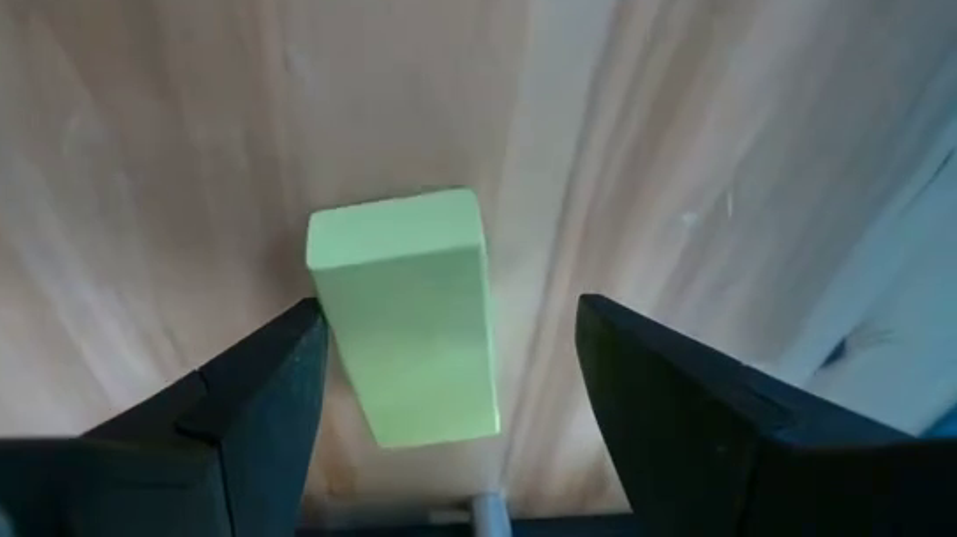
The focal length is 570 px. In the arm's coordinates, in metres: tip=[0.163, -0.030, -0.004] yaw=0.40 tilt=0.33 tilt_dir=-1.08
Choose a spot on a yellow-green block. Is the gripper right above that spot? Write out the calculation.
Yellow-green block: pixel (406, 317)
Where the gripper would land: (460, 318)
Gap right in the image ≈ -0.010 m
Gap up in the image ≈ 0.004 m
Image right, in the arm's axes = (cos(yaw), sin(yaw)) = (cos(0.40), sin(0.40)) = (0.921, 0.389)
Image up, in the arm's axes = (-sin(yaw), cos(yaw)) = (-0.389, 0.921)
Move = gap right × image right + gap up × image up = -0.010 × (0.921, 0.389) + 0.004 × (-0.389, 0.921) = (-0.011, 0.000) m
New position = tip + move = (0.163, -0.030) + (-0.011, 0.000) = (0.152, -0.030) m
Length of the move = √((-0.011)² + 0.000²) = 0.011 m
Lined up (within 0.02 m)? 0.011 < 0.02, so yes
